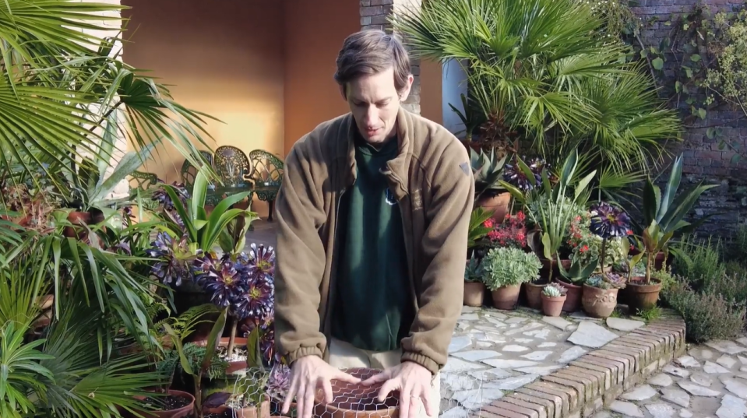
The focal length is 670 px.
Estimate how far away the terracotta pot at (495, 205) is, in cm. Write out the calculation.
Endpoints: (479, 199), (503, 220)
Real size ≈ 27.8 cm
Size in the image = √((503 - 479)² + (220 - 199)²) = 32 px
Depth = focal length × real size / size in the image = 670 × 27.8 / 32 = 582.1 cm
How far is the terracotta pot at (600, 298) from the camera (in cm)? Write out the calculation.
Endpoints: (581, 297), (617, 302)
Real size ≈ 26.9 cm
Size in the image = √((617 - 581)² + (302 - 297)²) = 36 px
Depth = focal length × real size / size in the image = 670 × 26.9 / 36 = 500.6 cm
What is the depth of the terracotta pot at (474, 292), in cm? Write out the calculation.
Endpoints: (474, 281), (474, 306)
Real size ≈ 19.9 cm
Size in the image = 306 - 281 = 25 px
Depth = focal length × real size / size in the image = 670 × 19.9 / 25 = 533.3 cm
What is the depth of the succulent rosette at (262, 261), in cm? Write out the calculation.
Endpoints: (261, 243), (262, 274)
Real size ≈ 13.1 cm
Size in the image = √((262 - 261)² + (274 - 243)²) = 31 px
Depth = focal length × real size / size in the image = 670 × 13.1 / 31 = 283.1 cm
